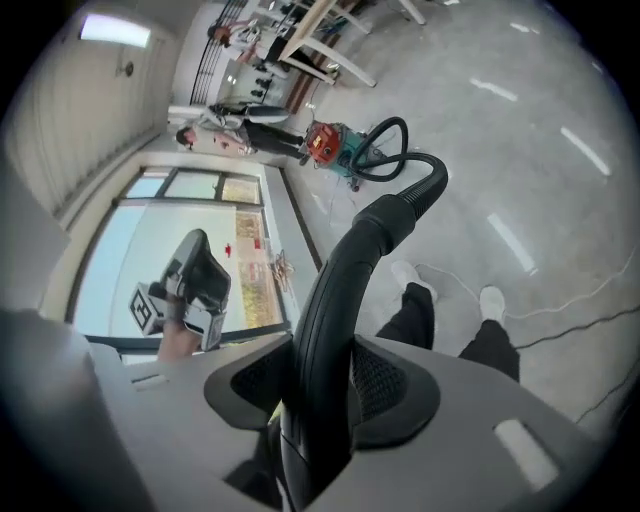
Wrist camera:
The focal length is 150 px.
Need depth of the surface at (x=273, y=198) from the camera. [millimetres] About 1791 mm.
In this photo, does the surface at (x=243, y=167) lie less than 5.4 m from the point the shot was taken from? yes
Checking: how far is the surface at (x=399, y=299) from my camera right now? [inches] About 32.0 in from the camera.
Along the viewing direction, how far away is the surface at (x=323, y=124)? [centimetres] Maybe 71.9 cm.
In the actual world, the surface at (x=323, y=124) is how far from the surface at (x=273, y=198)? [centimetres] 123.2 cm or so.
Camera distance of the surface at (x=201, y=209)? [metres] The camera is 1.590 m from the surface at (x=201, y=209).
